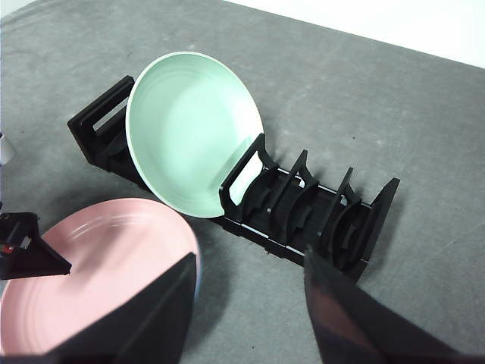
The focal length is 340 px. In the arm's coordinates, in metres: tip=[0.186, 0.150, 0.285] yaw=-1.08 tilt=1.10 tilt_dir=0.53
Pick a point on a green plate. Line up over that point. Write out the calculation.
Green plate: at (189, 129)
Going straight down, the gripper lands: below the image
Offset right in the image ≈ -0.088 m
Offset up in the image ≈ 0.275 m
Image right, in the arm's axes = (cos(yaw), sin(yaw)) = (cos(-1.08), sin(-1.08)) = (0.471, -0.882)
Image up, in the arm's axes = (-sin(yaw), cos(yaw)) = (0.882, 0.471)
Move = offset right * image right + offset up * image up = -0.088 * (0.471, -0.882) + 0.275 * (0.882, 0.471) = (0.201, 0.207) m
New position = tip + move = (0.186, 0.150) + (0.201, 0.207) = (0.387, 0.357) m
Distance to move = sqrt(0.201^2 + 0.207^2) = 0.289 m
Lined up before moving (within 0.02 m)? 0.289 >= 0.02, so no
